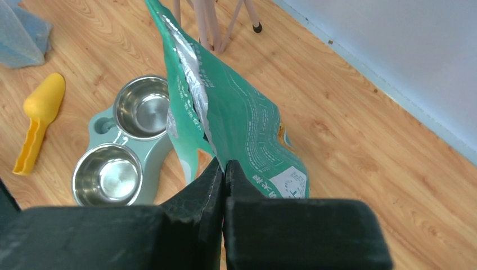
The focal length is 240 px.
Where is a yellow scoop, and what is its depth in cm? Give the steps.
Pixel: (42, 103)
Edge pixels: (15, 164), (56, 73)
Size in pixels = sqrt((56 - 15)^2 + (164 - 73)^2) = 100 px
Physical size ≈ 21.1 cm
Depth = focal length * physical size / size in pixels = 240 * 21.1 / 100 = 50.6 cm
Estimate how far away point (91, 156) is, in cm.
45.5
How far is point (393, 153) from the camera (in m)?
0.474
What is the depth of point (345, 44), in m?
0.530
